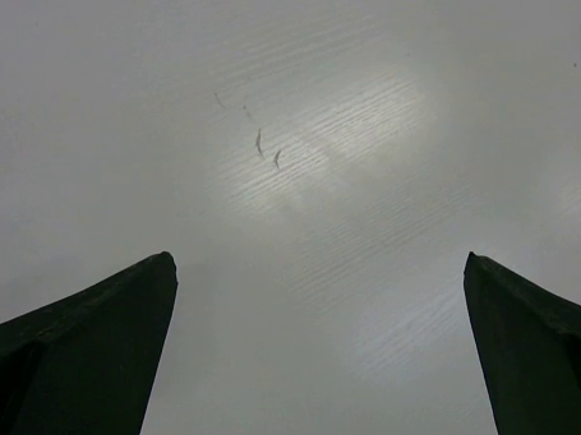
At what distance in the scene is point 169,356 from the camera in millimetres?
331

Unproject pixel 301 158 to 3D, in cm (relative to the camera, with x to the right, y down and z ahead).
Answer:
(0.9, -4.2, 36.0)

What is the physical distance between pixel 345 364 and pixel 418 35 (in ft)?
0.86

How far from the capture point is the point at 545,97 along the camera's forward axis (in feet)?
1.38

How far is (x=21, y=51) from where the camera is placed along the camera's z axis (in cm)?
31.1

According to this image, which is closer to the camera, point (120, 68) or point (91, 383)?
point (91, 383)

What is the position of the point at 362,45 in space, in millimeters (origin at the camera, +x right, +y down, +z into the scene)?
(54, -131, 372)

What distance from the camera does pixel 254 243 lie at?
34.9cm

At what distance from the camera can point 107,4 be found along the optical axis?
32.4 cm

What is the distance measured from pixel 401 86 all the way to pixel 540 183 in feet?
0.51

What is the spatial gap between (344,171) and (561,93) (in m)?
0.23

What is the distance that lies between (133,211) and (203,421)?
0.15 m

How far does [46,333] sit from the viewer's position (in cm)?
9.3

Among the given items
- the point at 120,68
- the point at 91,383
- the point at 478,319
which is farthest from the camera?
the point at 120,68

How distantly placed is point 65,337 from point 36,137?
0.825 ft

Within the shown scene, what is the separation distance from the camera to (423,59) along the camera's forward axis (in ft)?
1.27

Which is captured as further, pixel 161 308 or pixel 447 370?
pixel 447 370

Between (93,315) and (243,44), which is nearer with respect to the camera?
(93,315)

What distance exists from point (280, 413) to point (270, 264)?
0.10 metres

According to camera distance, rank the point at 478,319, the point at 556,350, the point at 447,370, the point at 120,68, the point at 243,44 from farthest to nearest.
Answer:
1. the point at 447,370
2. the point at 243,44
3. the point at 120,68
4. the point at 478,319
5. the point at 556,350

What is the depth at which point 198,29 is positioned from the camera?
0.34m

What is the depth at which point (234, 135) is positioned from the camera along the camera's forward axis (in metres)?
0.35

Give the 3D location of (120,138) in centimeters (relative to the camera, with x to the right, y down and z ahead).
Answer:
(-10.6, -5.0, 32.4)
